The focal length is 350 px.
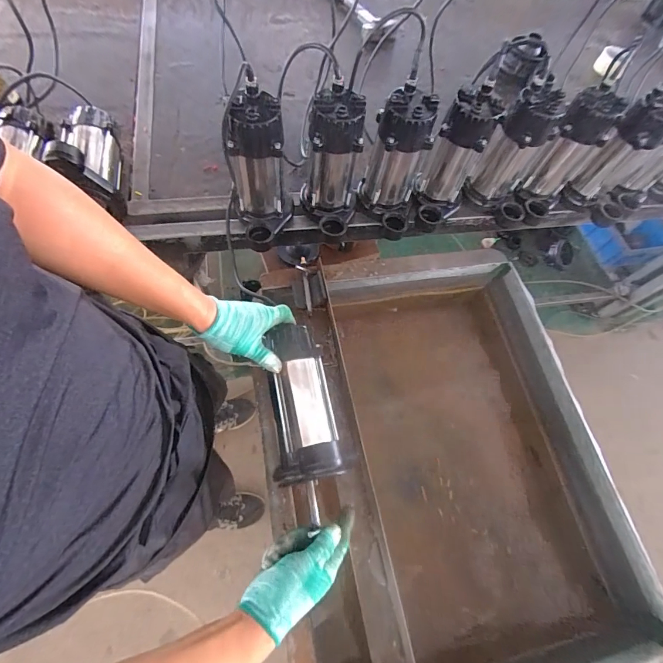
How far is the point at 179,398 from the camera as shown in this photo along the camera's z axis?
0.428m

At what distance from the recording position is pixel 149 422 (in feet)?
1.157

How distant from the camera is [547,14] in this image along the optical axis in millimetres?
1148

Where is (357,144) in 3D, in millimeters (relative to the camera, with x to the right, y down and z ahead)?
(44, -318, 599)

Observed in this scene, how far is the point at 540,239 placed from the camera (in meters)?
1.723

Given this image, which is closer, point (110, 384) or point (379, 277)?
point (110, 384)

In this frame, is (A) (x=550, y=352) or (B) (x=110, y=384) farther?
(A) (x=550, y=352)

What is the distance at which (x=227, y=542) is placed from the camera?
1.169 m

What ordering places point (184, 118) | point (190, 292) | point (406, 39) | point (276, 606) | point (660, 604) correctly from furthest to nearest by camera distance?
1. point (406, 39)
2. point (184, 118)
3. point (660, 604)
4. point (190, 292)
5. point (276, 606)

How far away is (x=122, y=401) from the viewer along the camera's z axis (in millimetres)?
312

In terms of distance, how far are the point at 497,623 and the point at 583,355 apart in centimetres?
124.9

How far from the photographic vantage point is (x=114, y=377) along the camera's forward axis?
0.306 m

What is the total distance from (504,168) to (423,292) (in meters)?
0.300

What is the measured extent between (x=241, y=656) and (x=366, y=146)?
0.936 m

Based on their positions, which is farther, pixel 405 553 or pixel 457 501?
pixel 457 501

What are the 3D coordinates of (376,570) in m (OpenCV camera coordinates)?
(0.066, 0.353, 0.521)

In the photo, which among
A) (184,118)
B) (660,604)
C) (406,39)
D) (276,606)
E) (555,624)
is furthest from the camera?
(406,39)

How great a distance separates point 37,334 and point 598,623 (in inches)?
36.67

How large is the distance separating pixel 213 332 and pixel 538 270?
5.635ft

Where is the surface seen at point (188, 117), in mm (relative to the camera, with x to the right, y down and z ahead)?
(-346, -516, 849)

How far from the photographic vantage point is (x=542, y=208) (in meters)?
0.786

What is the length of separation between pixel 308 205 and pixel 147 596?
1.079 metres

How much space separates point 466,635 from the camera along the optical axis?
60.5 cm
